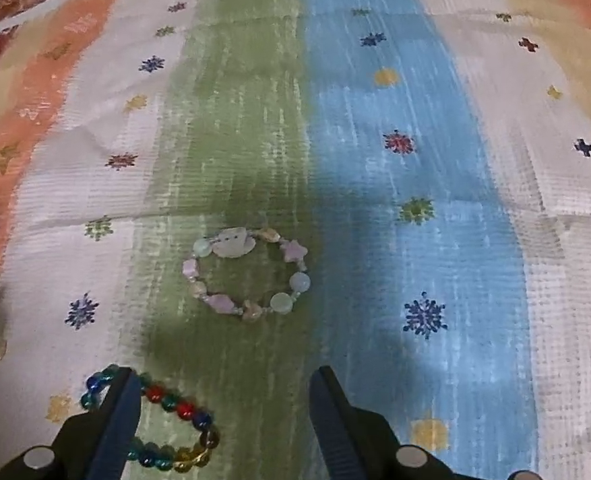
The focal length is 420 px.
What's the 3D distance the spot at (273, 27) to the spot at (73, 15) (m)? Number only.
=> 0.292
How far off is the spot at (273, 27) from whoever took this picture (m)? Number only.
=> 0.339
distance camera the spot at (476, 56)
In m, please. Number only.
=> 0.295
